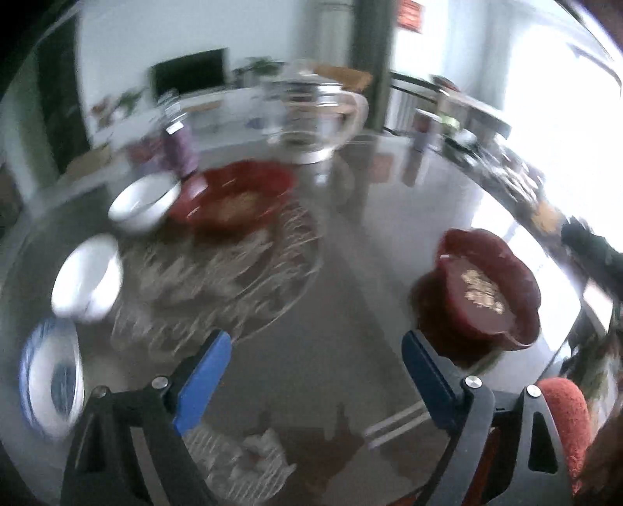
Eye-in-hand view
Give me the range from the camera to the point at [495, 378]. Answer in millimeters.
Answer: 196 millimeters.
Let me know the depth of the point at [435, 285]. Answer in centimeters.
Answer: 28.1 centimeters.
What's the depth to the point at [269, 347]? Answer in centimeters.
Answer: 21.9 centimeters.
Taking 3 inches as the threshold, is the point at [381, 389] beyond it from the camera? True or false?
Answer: True.
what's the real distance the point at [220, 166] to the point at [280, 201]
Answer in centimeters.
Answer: 24.7 centimeters.
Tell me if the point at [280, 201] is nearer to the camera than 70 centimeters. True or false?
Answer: True.
